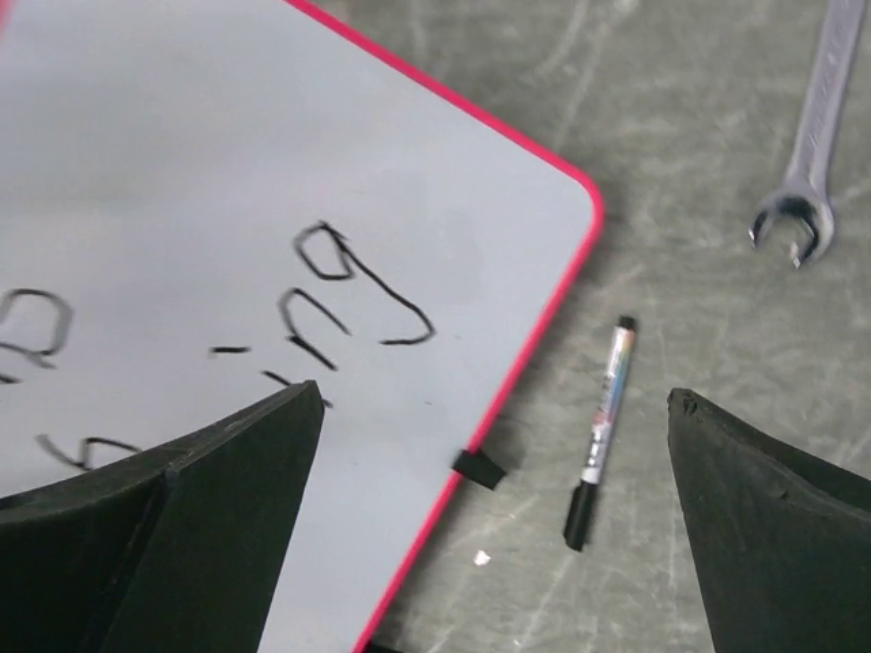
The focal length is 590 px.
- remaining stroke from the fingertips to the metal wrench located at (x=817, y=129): 21.2 centimeters
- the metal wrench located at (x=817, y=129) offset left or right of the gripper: Right 17.5 centimeters
